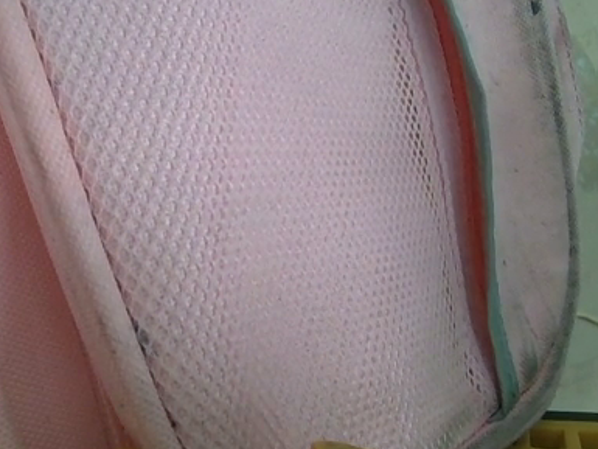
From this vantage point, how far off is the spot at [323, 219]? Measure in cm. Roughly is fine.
Close to 11 cm.
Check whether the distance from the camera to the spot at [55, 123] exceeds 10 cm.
no
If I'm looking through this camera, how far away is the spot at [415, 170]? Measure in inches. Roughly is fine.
It's about 5 in away.
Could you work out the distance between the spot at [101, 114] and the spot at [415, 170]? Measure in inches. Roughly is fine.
Approximately 3 in.
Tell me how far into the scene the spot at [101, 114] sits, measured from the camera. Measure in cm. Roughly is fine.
Roughly 9 cm from the viewpoint.
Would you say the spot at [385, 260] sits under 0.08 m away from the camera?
no
